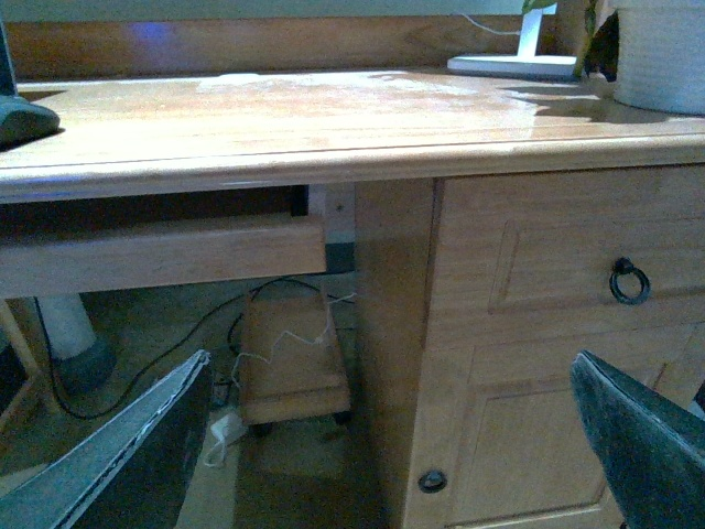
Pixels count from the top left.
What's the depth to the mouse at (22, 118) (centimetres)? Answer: ~35.7 cm
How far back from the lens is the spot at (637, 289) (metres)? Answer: ~0.463 m
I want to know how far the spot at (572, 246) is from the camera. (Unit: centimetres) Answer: ~42.5 cm
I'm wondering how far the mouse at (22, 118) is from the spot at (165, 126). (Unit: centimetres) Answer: ~11.1 cm
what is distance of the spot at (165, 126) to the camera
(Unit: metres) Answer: ~0.417 m
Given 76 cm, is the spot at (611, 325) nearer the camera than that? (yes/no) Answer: Yes
